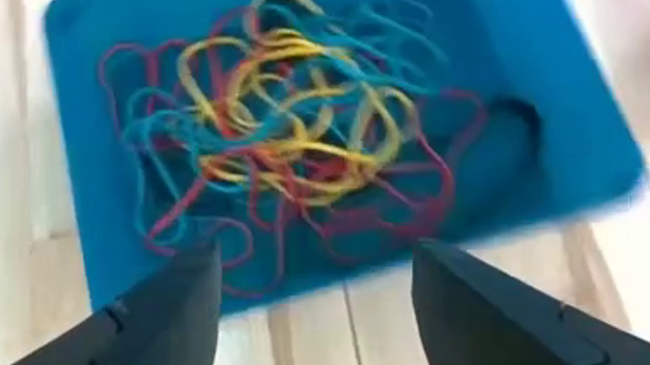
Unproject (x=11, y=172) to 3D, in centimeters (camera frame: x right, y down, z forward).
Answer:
(-18.9, -0.6, 31.5)

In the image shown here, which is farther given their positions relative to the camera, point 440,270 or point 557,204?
point 557,204

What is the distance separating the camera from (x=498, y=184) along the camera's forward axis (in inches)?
12.30

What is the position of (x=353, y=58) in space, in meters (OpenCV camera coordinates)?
(0.016, -0.071, 0.320)

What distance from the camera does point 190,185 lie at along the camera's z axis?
0.31 meters

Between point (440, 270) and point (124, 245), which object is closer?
point (440, 270)

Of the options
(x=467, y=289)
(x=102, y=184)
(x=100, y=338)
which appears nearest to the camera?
(x=100, y=338)

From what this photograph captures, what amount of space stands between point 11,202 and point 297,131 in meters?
0.17

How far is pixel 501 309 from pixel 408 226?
229mm

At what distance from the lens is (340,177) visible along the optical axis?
308 millimetres

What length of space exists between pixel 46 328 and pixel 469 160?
25.4 cm

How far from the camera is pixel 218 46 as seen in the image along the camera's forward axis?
0.33 metres

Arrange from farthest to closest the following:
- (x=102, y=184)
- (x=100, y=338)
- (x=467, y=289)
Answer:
(x=102, y=184) > (x=467, y=289) > (x=100, y=338)

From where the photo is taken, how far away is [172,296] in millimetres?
77

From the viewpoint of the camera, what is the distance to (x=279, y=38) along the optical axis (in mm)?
320

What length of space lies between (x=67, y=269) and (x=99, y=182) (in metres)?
0.06

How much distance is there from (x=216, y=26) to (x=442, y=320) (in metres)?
0.27

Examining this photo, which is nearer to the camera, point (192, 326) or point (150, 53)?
point (192, 326)

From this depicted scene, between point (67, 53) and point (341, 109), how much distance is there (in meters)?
0.15

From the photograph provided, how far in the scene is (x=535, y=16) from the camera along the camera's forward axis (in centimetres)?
30.0

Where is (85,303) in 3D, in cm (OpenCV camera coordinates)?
(-13.4, 6.8, 30.0)

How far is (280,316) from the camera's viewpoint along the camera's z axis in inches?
11.78

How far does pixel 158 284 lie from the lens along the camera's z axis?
81 mm
